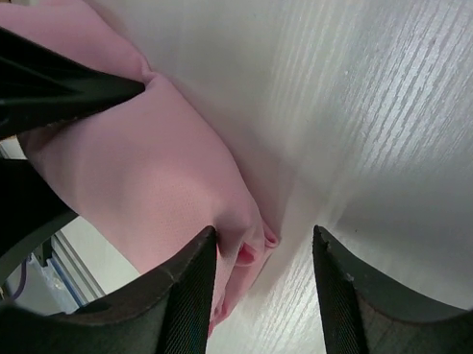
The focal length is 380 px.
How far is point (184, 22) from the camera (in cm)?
18.4
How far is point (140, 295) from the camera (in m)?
0.082
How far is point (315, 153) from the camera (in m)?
0.151
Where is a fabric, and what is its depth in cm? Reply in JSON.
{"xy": [142, 168], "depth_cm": 16.7}
